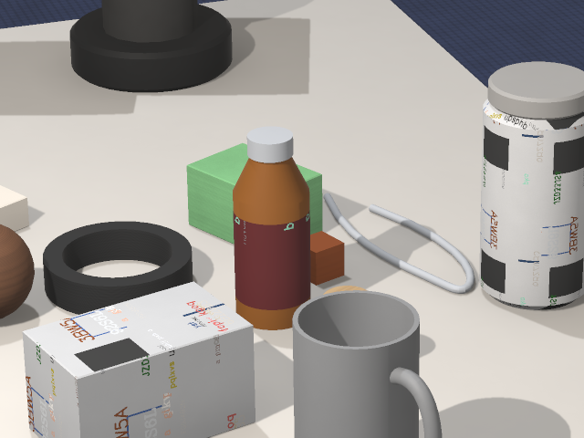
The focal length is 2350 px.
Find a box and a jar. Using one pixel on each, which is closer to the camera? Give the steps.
Box: at (142, 370), depth ≈ 138.5 cm
Jar: at (533, 186), depth ≈ 153.3 cm
Comparison: 138.5 < 153.3
Closer to the camera: box
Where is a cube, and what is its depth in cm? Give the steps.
Pixel: (326, 257)
Edge pixels: (327, 234), (327, 281)
Apparent size = 281 - 234 = 47 px
True size ≈ 3.3 cm
Depth = focal length * true size / apparent size = 2350 * 3.3 / 47 = 165.0 cm
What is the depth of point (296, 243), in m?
1.536
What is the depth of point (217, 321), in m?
1.422
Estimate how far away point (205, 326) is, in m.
1.417
